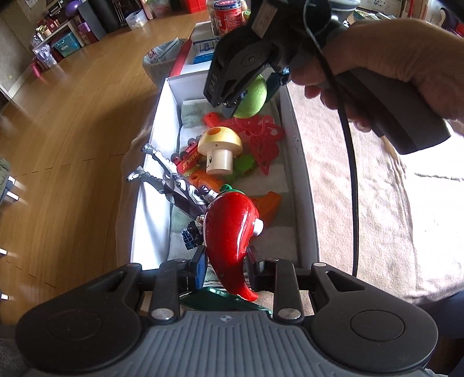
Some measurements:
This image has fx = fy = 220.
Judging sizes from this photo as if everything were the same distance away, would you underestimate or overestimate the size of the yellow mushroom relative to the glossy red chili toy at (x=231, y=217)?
Underestimate.

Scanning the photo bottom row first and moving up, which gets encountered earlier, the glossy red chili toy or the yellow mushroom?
The glossy red chili toy.

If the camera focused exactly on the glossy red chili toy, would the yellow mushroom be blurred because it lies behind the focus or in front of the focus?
Behind the focus.

